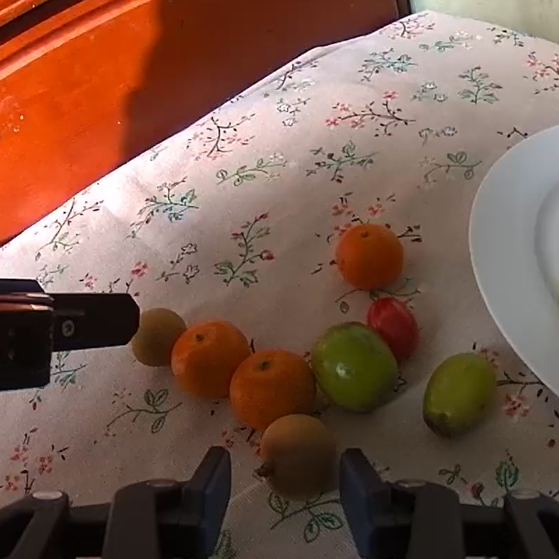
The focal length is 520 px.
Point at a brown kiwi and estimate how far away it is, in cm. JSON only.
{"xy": [298, 455], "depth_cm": 16.6}
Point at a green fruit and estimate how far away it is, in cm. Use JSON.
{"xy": [352, 365], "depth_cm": 18.1}
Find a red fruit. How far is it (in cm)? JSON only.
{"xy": [393, 323], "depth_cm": 19.8}
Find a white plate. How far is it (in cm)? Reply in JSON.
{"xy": [511, 230], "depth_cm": 21.4}
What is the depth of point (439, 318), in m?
0.213
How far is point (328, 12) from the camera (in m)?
0.385
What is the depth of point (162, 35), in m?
0.332
